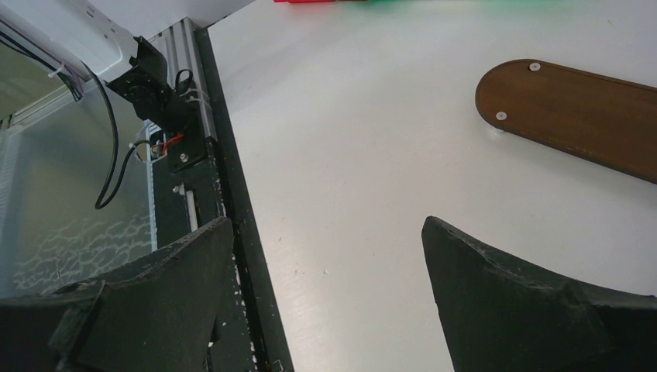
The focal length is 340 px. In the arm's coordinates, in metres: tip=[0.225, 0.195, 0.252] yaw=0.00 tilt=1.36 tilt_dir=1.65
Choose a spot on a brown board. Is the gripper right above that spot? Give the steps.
Brown board: at (585, 112)
Going straight down, the gripper lands at: (407, 296)
Error right in the image ≈ 0.209 m
Error up in the image ≈ 0.175 m
Image right, in the arm's axes = (cos(yaw), sin(yaw)) = (cos(0.00), sin(0.00)) = (1.000, 0.000)
Image up, in the arm's axes = (-sin(yaw), cos(yaw)) = (0.000, 1.000)
Move = error right · image right + error up · image up = 0.209 · (1.000, 0.000) + 0.175 · (0.000, 1.000) = (0.209, 0.175) m
Goal = tip + move = (0.225, 0.195) + (0.209, 0.175) = (0.434, 0.370) m
Length of the move = √(0.209² + 0.175²) = 0.273 m
Lined up (within 0.02 m)? 0.273 ≥ 0.02, so no
